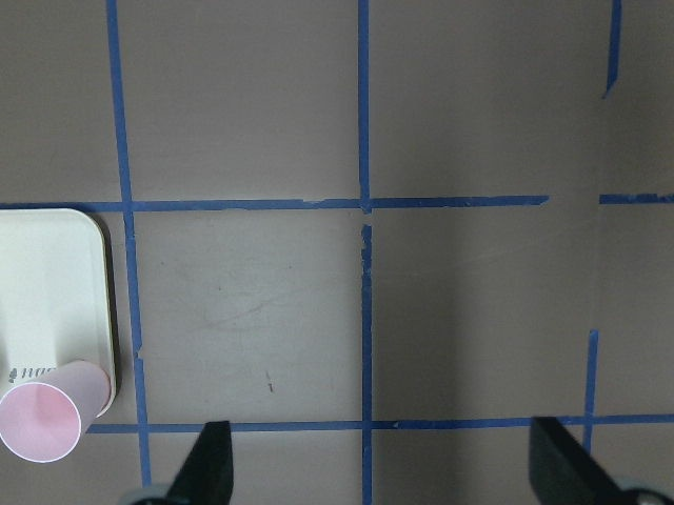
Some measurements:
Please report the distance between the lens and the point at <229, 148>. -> roughly 48.2 cm
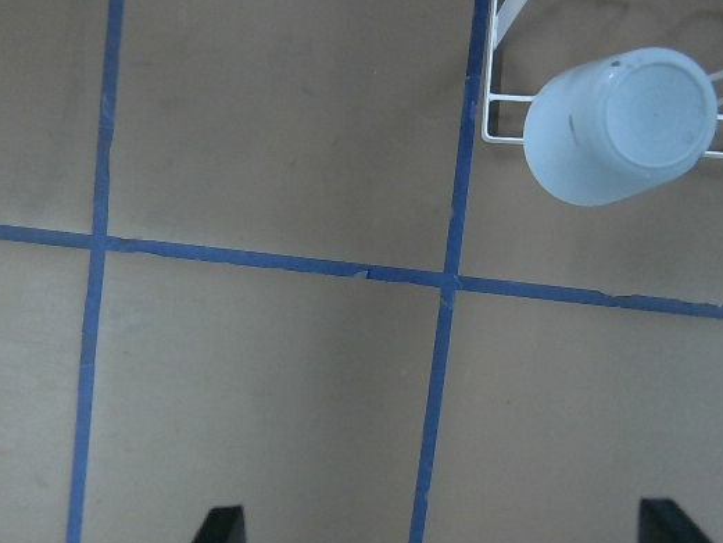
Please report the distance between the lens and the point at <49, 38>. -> roughly 43.0 cm
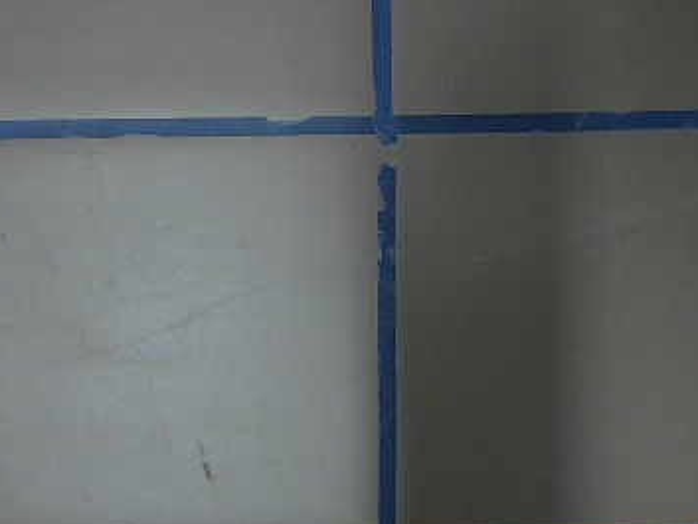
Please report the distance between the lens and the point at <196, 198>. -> roughly 49.7 cm
